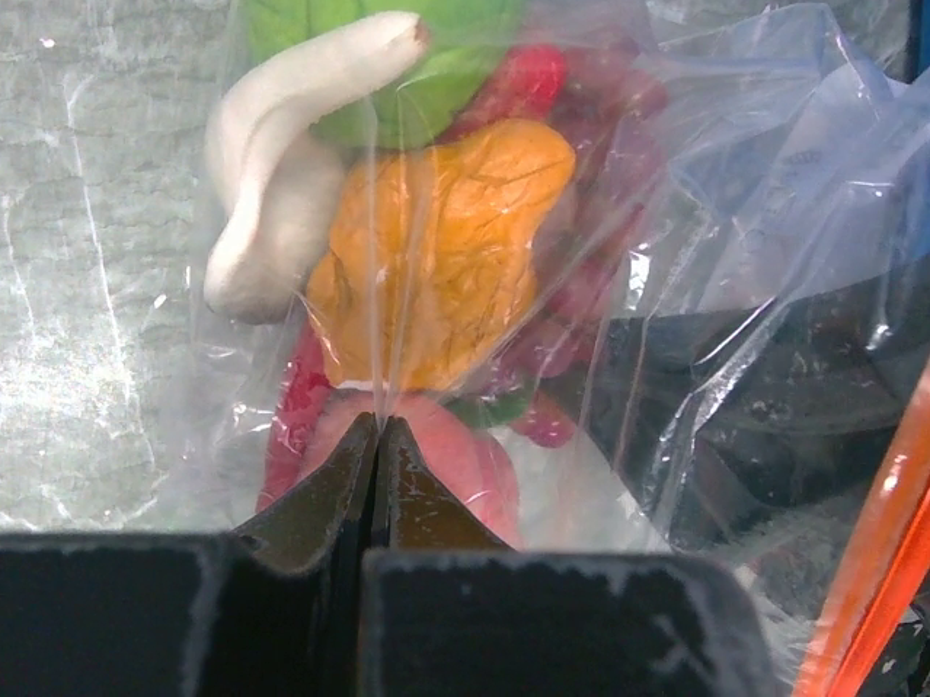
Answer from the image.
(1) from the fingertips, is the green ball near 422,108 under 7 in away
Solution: yes
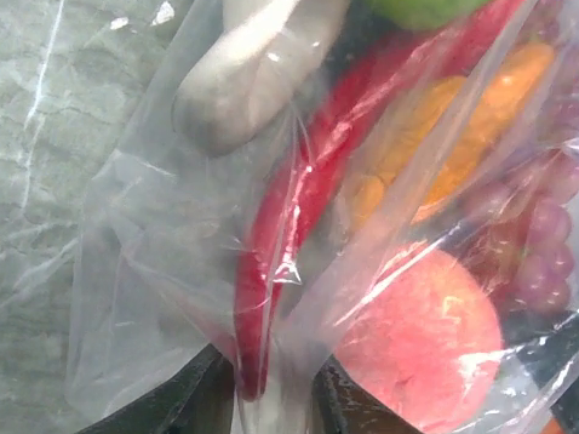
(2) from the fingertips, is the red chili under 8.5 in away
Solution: yes
